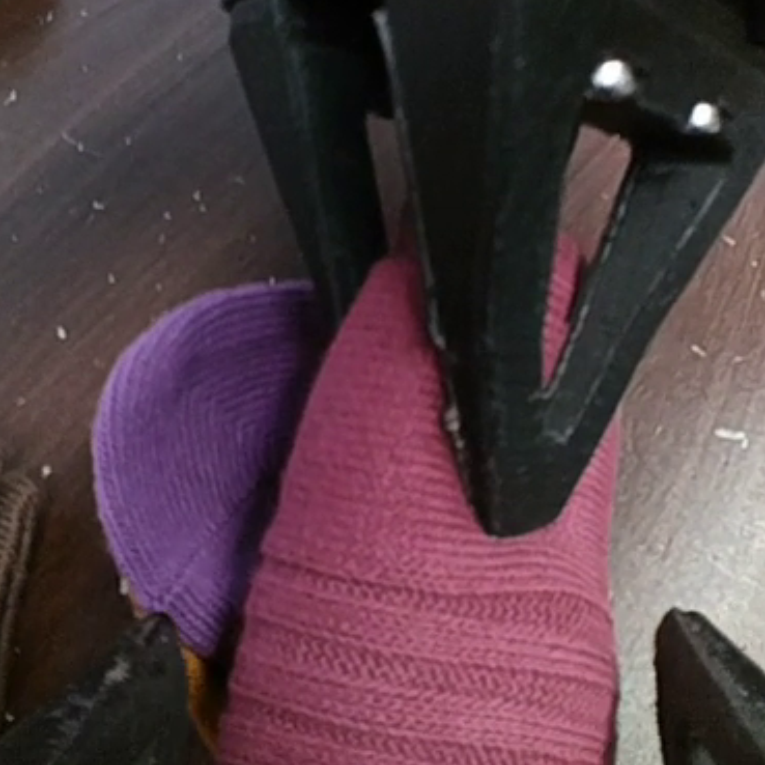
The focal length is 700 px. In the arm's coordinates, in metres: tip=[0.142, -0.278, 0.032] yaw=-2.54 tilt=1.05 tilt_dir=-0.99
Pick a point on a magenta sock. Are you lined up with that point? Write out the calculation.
Magenta sock: at (417, 645)
Spot straight below the gripper: (421, 654)
Gap right in the picture ≈ -0.001 m
Gap up in the picture ≈ -0.001 m
Picture right, in the arm's axes = (cos(yaw), sin(yaw)) = (cos(-2.54), sin(-2.54)) = (-0.824, -0.566)
Picture up, in the arm's axes = (-sin(yaw), cos(yaw)) = (0.566, -0.824)
Move = gap right × picture right + gap up × picture up = -0.001 × (-0.824, -0.566) + (-0.001) × (0.566, -0.824) = (0.000, 0.001) m
Goal = tip + move = (0.142, -0.278) + (0.000, 0.001) = (0.142, -0.277) m
Distance to move = √(0.000² + 0.001²) = 0.001 m
Lined up (within 0.02 m)? 0.001 < 0.02, so yes
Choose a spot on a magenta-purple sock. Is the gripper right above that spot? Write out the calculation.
Magenta-purple sock: at (204, 397)
Spot straight below the gripper: (421, 654)
Gap right in the picture ≈ -0.036 m
Gap up in the picture ≈ 0.041 m
Picture right, in the arm's axes = (cos(yaw), sin(yaw)) = (cos(-2.54), sin(-2.54)) = (-0.824, -0.566)
Picture up, in the arm's axes = (-sin(yaw), cos(yaw)) = (0.566, -0.824)
Move = gap right × picture right + gap up × picture up = -0.036 × (-0.824, -0.566) + 0.041 × (0.566, -0.824) = (0.053, -0.013) m
Goal = tip + move = (0.142, -0.278) + (0.053, -0.013) = (0.195, -0.291) m
Distance to move = √(0.053² + (-0.013)²) = 0.055 m
Lined up (within 0.02 m)? 0.055 ≥ 0.02, so no
